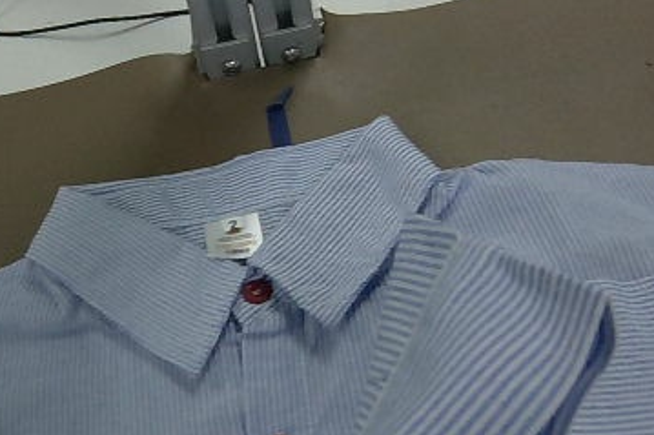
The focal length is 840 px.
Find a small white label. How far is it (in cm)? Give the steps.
Position in the image: (230, 237)
Edge pixels: (207, 242), (261, 234)
Size in pixels = √((261 − 207)² + (242 − 234)²) = 55 px
Physical size ≈ 2.5 cm
Depth = focal length × physical size / size in pixels = 840 × 2.5 / 55 = 38.2 cm
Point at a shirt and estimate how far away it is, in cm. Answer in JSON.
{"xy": [110, 415], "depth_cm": 33.7}
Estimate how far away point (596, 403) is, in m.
0.305
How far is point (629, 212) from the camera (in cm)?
35.5
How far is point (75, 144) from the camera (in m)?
0.447
